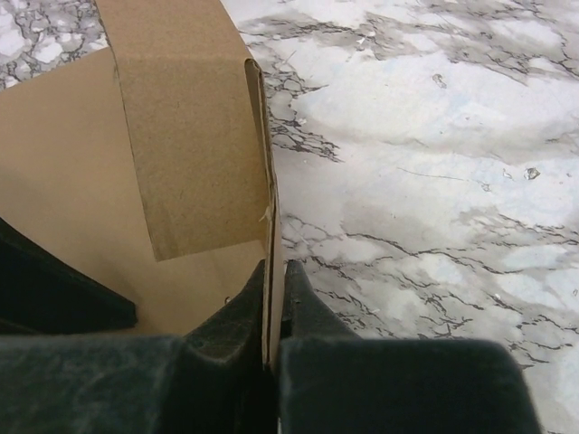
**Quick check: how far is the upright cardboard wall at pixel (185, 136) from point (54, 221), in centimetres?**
Just about 14.1 centimetres.

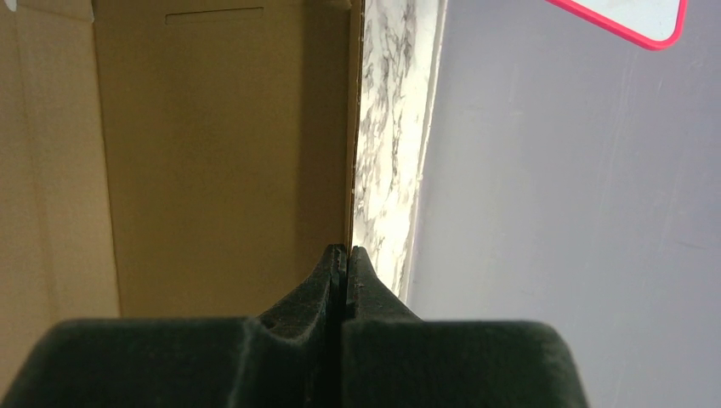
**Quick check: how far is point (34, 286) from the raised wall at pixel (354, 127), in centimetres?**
Just about 17.0 centimetres.

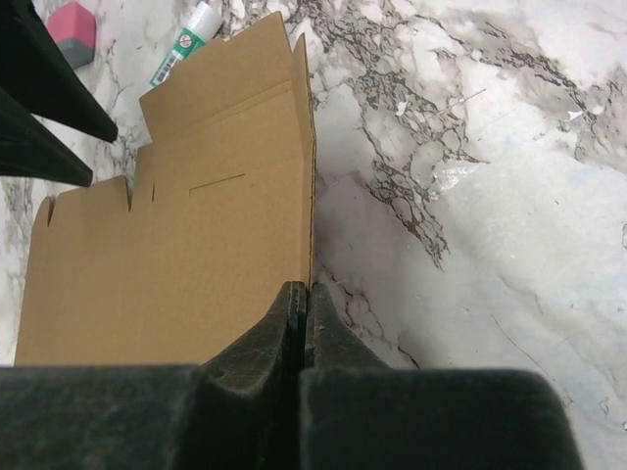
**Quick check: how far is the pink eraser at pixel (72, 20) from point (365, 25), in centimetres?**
Just about 27.5 centimetres.

